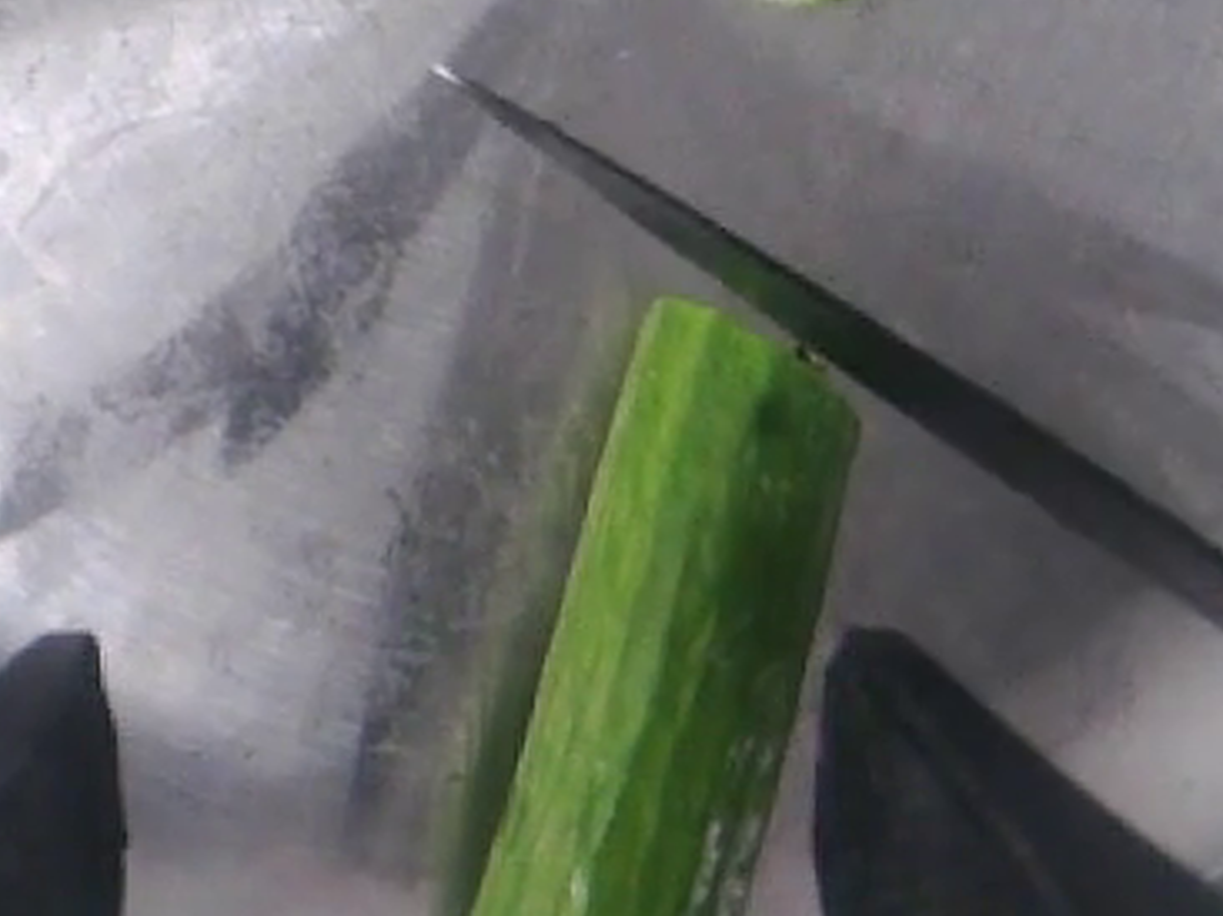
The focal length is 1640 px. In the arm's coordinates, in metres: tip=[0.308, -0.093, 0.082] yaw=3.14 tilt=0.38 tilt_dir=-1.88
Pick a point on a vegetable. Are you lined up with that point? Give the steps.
Vegetable: at (656, 690)
Spot straight below the gripper: (403, 613)
Gap right in the picture ~ 0.017 m
Gap up in the picture ~ 0.001 m
Picture right, in the arm's axes = (cos(yaw), sin(yaw)) = (cos(3.14), sin(3.14)) = (-1.000, 0.002)
Picture up, in the arm's axes = (-sin(yaw), cos(yaw)) = (-0.002, -1.000)
Move = gap right * picture right + gap up * picture up = 0.017 * (-1.000, 0.002) + 0.001 * (-0.002, -1.000) = (-0.017, -0.001) m
Goal = tip + move = (0.308, -0.093) + (-0.017, -0.001) = (0.291, -0.094) m
Length of the move = sqrt((-0.017)**2 + (-0.001)**2) = 0.017 m
Lined up (within 0.02 m)? 0.017 < 0.02, so yes
